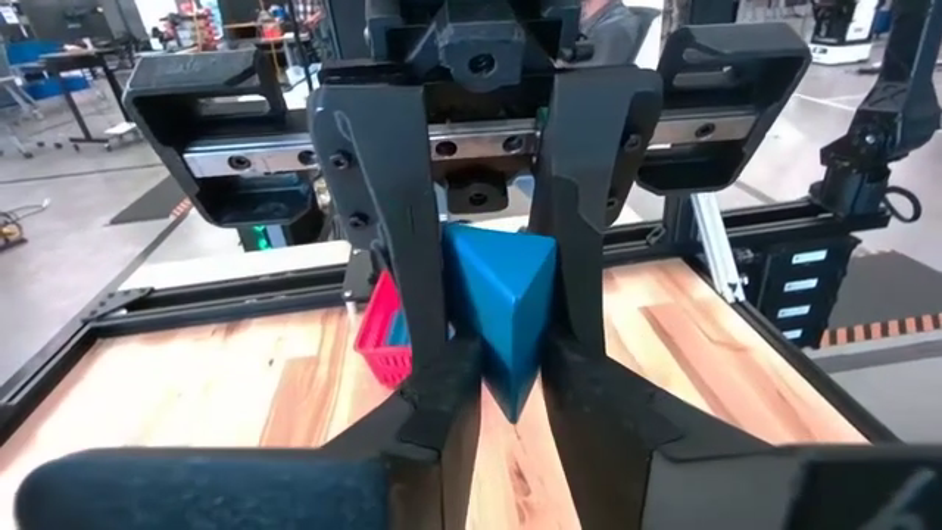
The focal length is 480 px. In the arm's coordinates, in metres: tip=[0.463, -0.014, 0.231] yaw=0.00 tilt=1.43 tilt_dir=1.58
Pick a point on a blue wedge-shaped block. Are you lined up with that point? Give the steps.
Blue wedge-shaped block: pixel (498, 262)
Where the gripper would land if it went straight down: (518, 352)
Gap right in the image ≈ -0.003 m
Gap up in the image ≈ 0.002 m
Image right, in the arm's axes = (cos(yaw), sin(yaw)) = (cos(0.00), sin(0.00)) = (1.000, 0.000)
Image up, in the arm's axes = (-sin(yaw), cos(yaw)) = (0.000, 1.000)
Move = gap right × image right + gap up × image up = -0.003 × (1.000, 0.000) + 0.002 × (0.000, 1.000) = (-0.003, 0.002) m
New position = tip + move = (0.463, -0.014) + (-0.003, 0.002) = (0.460, -0.012) m
Distance to move = √((-0.003)² + 0.002²) = 0.004 m
Lined up (within 0.02 m)? 0.004 < 0.02, so yes
